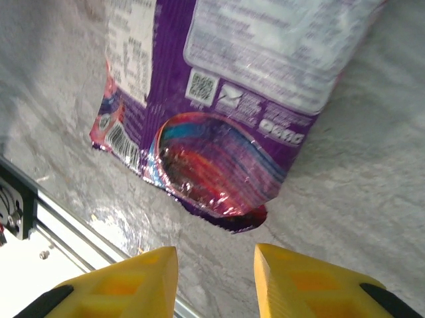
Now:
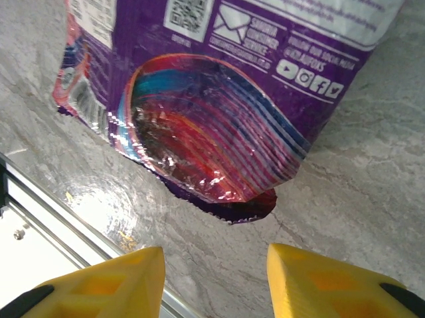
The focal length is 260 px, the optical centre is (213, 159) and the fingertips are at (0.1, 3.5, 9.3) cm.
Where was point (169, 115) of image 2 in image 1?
[188, 153]
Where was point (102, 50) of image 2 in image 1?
[136, 105]
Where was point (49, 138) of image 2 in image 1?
[80, 168]
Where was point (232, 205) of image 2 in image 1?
[234, 218]
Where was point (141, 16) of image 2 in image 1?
[169, 87]
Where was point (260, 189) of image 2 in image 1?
[253, 205]
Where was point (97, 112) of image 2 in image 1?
[130, 149]
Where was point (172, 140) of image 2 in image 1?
[189, 171]
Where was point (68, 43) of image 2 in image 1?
[105, 95]
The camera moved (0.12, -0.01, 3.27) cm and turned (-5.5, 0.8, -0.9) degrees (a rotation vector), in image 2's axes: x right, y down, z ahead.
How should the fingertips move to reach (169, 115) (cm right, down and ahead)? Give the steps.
Match in image 1: (188, 153)
Lens distortion: small
Corrected for the turn = (188, 153) rotated by (5.5, -0.8, 0.9) degrees = (184, 127)
Parallax in x = 184 − 169 = 15 px
Pixels from centre = 184 − 213 = -29 px
Depth = (focal length × move right − pixels from centre × move ahead) ÷ parallax = (260 × 0.12 − (-29) × 3.27) ÷ 15 = (31.2 − (-94.83)) ÷ 15 = 126.03 ÷ 15 = 8.4 cm
Right of the camera = (x − centre x) × depth ÷ focal length = (169 − 213) × 8.4 ÷ 260 = -1.4 cm
Down from the camera = (y − centre y) × depth ÷ focal length = (115 − 159) × 8.4 ÷ 260 = -1.4 cm
Offset = (right, down, depth) − fingertips = (-1.4, -1.4, 8.4) − (0.1, 3.5, 9.3) = (-1.5, -4.9, -0.9) cm
Between the fingers? no
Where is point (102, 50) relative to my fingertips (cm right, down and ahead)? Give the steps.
Match in image 1: (136, 105)
Lens distortion: small
Corrected for the turn = (136, 105) rotated by (5.5, -0.8, 0.9) degrees = (131, 77)
Parallax in x = 131 − 102 = 29 px
Pixels from centre = 131 − 213 = -82 px
Depth = (focal length × move right − pixels from centre × move ahead) ÷ parallax = (260 × 0.12 − (-82) × 3.27) ÷ 29 = (31.2 − (-268.14)) ÷ 29 = 299.34 ÷ 29 = 10.3 cm
Right of the camera = (x − centre x) × depth ÷ focal length = (102 − 213) × 10.3 ÷ 260 = -4.4 cm
Down from the camera = (y − centre y) × depth ÷ focal length = (50 − 159) × 10.3 ÷ 260 = -4.3 cm
Offset = (right, down, depth) − fingertips = (-4.4, -4.3, 10.3) − (0.1, 3.5, 9.3) = (-4.5, -7.8, 1.0) cm
Between the fingers? no
